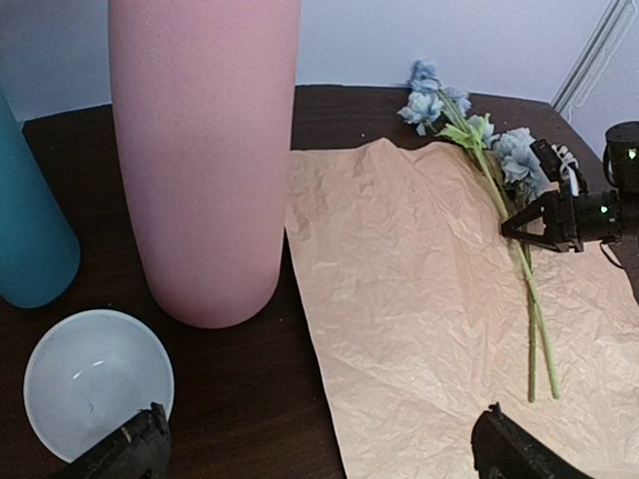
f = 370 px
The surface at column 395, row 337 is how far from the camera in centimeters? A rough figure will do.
Approximately 32 centimeters

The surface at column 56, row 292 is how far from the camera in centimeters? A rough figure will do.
Approximately 28 centimeters

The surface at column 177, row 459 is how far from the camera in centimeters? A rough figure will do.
Approximately 24 centimeters

